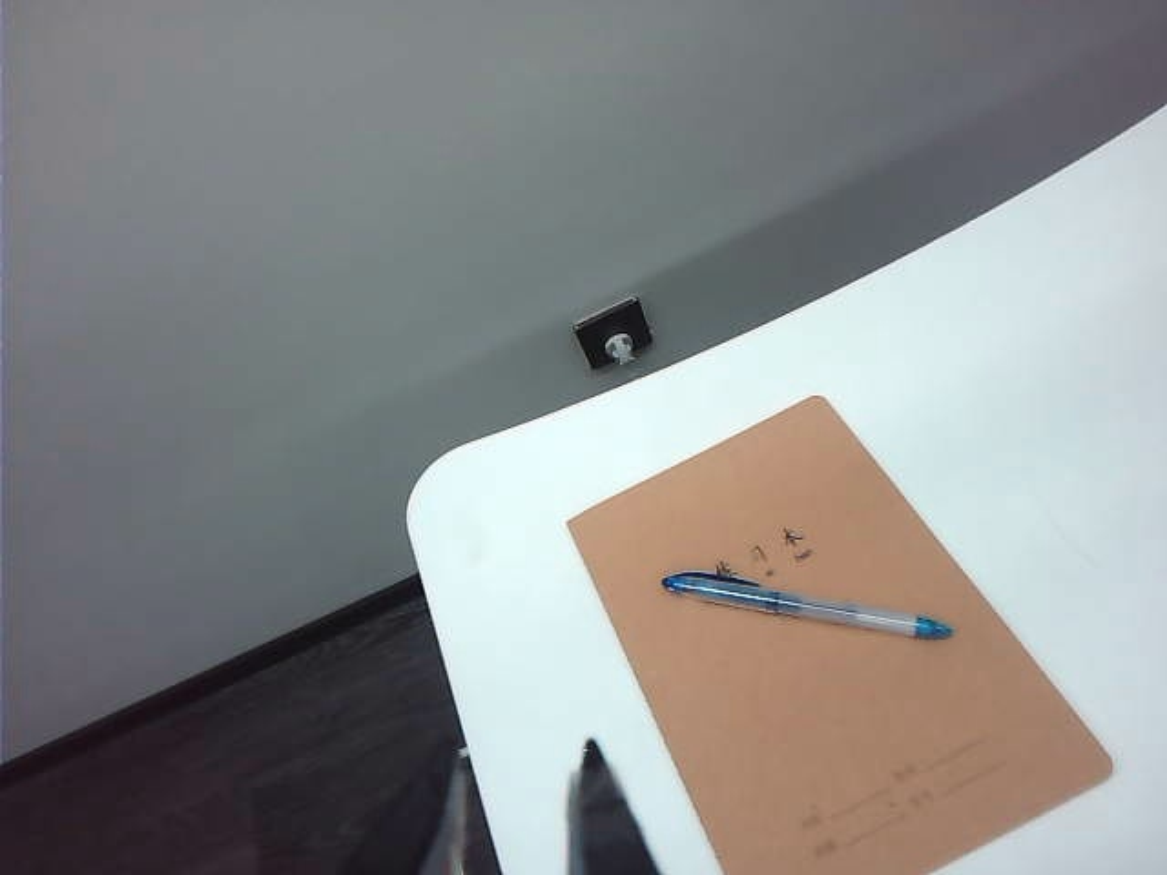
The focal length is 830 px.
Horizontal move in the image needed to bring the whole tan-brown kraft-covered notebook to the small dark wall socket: left.
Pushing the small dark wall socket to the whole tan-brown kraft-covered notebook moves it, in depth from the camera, closer
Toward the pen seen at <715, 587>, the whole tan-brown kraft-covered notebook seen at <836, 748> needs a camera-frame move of 0.051 m left, 0.068 m up and 0.056 m forward.
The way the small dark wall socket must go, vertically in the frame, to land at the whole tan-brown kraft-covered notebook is down.
